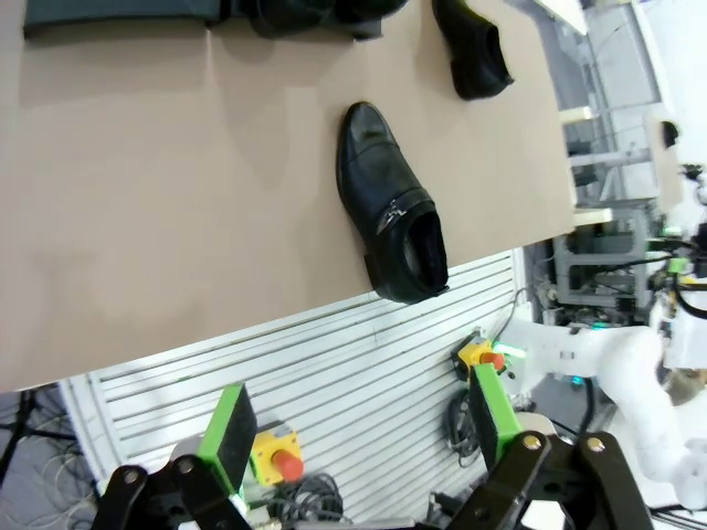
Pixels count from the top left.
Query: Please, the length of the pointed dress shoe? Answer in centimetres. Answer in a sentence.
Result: At its longest, the pointed dress shoe measures roughly 26.9 cm.
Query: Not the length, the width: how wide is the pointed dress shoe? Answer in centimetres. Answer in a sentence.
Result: The true width of the pointed dress shoe is 10.4 cm.
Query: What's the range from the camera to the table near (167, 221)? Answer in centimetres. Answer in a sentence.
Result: As far as I can tell, the table is 38.8 cm from the camera.
